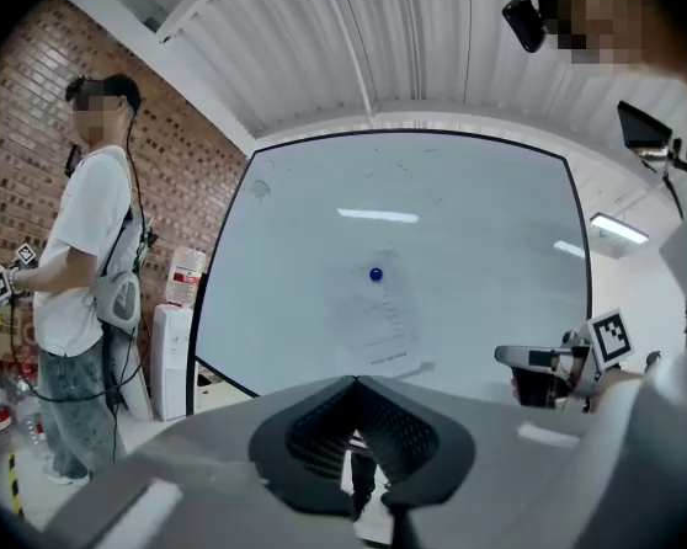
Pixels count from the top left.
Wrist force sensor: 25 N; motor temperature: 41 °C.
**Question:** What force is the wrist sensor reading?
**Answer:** 25 N

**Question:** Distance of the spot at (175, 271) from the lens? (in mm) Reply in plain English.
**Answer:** The distance between the lens and the spot at (175, 271) is 1673 millimetres.

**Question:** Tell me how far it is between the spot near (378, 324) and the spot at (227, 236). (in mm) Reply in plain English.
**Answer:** A string stretched from the spot near (378, 324) to the spot at (227, 236) would measure 558 millimetres.

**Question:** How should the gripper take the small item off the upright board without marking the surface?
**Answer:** Close the jaws gently around its sides and pull it straight away from the board.

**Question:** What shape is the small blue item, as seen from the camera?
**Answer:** Round

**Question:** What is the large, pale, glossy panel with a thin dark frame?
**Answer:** It is a whiteboard.

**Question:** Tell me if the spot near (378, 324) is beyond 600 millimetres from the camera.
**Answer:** No

